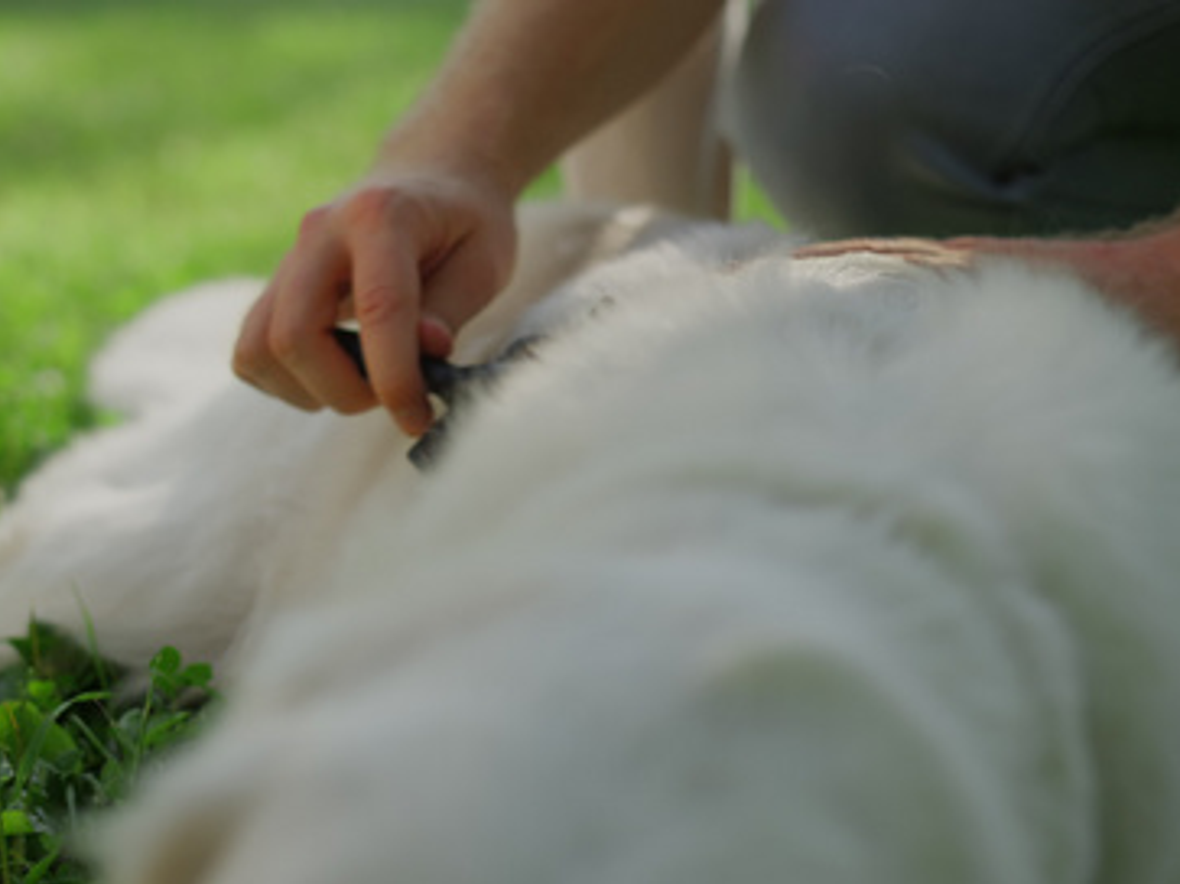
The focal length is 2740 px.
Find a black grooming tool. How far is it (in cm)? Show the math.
Location: (443, 388)
Edge pixels: (362, 375), (531, 355)
Size in the image = sqrt((531 - 362)^2 + (375 - 355)^2) = 170 px
Real size ≈ 7.5 cm
Depth = focal length * real size / size in the image = 2740 * 7.5 / 170 = 120.9 cm
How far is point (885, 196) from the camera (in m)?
1.669
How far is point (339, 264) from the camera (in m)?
1.297
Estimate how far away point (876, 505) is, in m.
0.911
